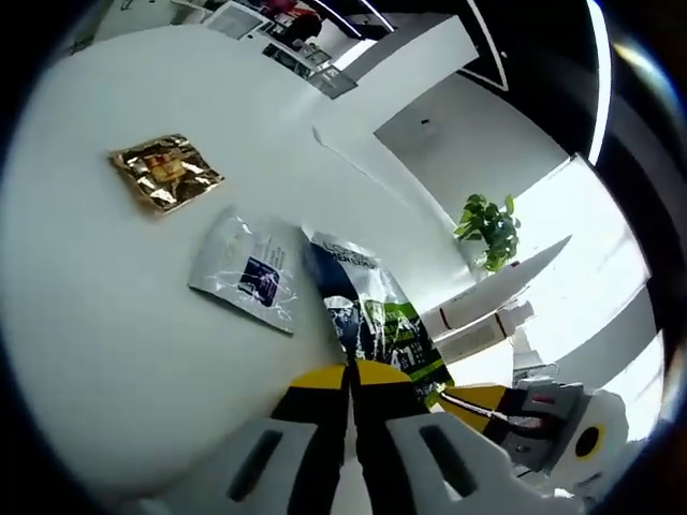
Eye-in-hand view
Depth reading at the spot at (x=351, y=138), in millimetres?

506

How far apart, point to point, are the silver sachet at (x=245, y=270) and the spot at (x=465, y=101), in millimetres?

3719

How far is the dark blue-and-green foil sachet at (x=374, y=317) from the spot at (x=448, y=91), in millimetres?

3920

